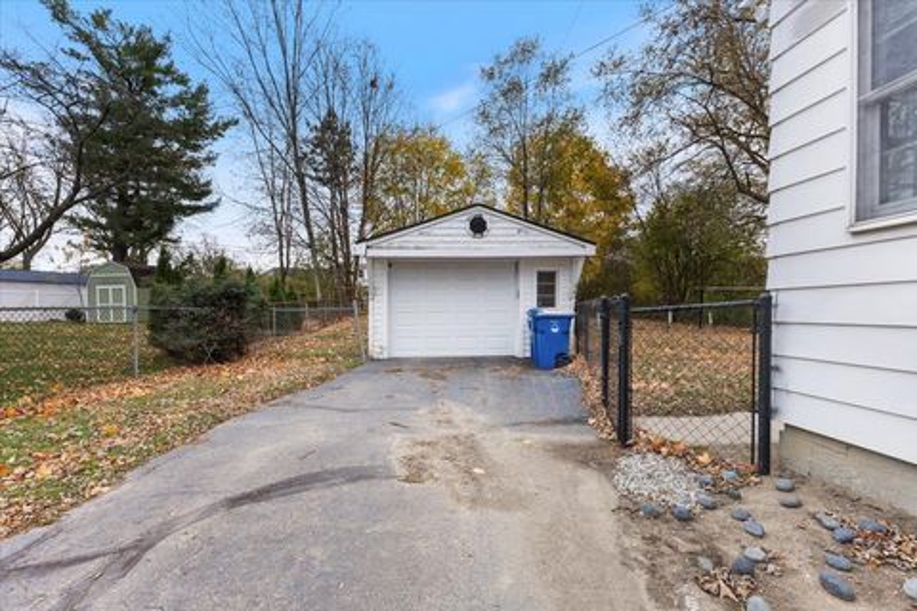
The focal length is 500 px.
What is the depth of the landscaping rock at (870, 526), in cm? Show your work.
Edges: (857, 523), (887, 528)
Actual size ≈ 15.7 cm
Size in pixels = √((887 − 857)² + (528 − 523)²) = 30 px
Distance = focal length × actual size / size in pixels = 500 × 15.7 / 30 = 261.7 cm
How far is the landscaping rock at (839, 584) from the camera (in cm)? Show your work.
Edges: (818, 576), (856, 595)
Actual size ≈ 17.3 cm
Size in pixels = √((856 − 818)² + (595 − 576)²) = 42 px
Distance = focal length × actual size / size in pixels = 500 × 17.3 / 42 = 206.0 cm
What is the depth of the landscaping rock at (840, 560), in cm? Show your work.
Edges: (824, 558), (852, 566)
Actual size ≈ 13.0 cm
Size in pixels = √((852 − 824)² + (566 − 558)²) = 29 px
Distance = focal length × actual size / size in pixels = 500 × 13.0 / 29 = 224.1 cm
